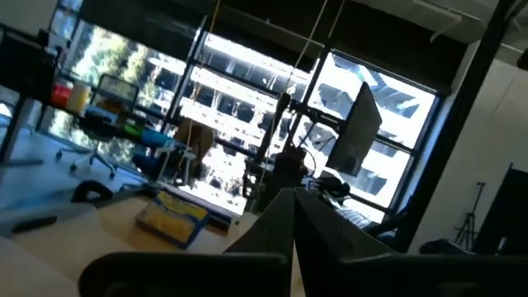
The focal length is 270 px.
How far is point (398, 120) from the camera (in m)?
3.087
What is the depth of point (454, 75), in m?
2.932
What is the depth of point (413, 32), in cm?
293.8
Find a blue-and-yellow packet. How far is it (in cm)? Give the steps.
Location: (175, 218)
Endpoints: (150, 204), (198, 231)
Size in pixels = √((198 − 150)² + (231 − 204)²) = 55 px
Actual size ≈ 12.8 cm
Distance = focal length × actual size / size in pixels = 270 × 12.8 / 55 = 62.8 cm
